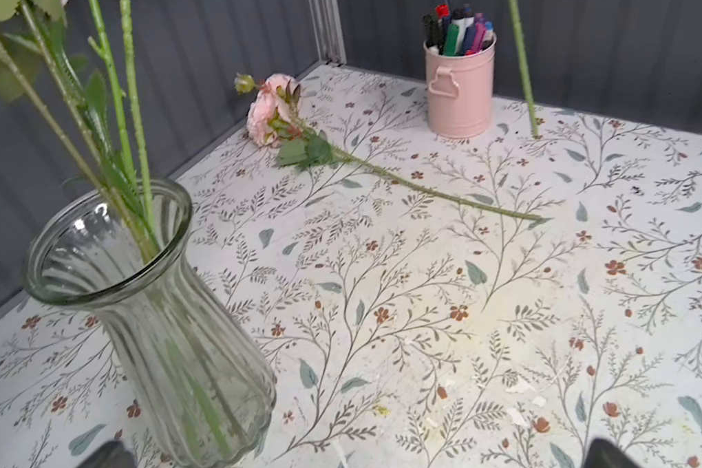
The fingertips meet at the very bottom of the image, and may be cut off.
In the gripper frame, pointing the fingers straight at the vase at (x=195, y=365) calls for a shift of 10.6 centimetres to the left and 14.4 centimetres down.
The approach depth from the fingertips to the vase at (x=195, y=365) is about 16.8 centimetres.
